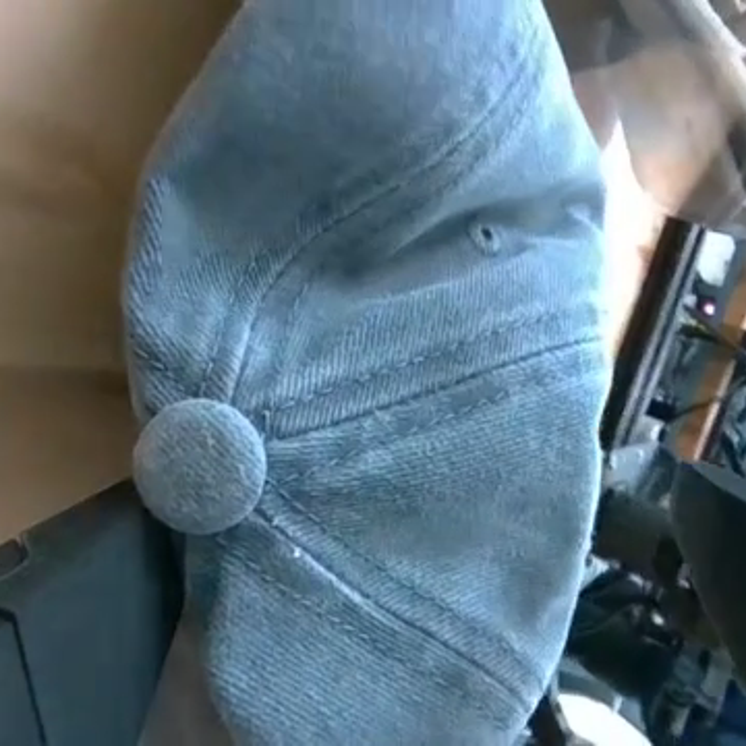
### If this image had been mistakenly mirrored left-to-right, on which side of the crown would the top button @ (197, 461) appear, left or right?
right

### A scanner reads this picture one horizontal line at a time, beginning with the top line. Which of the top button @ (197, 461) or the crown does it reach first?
the crown

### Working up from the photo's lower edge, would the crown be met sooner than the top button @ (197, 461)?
no

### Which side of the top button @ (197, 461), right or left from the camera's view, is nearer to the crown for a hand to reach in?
right

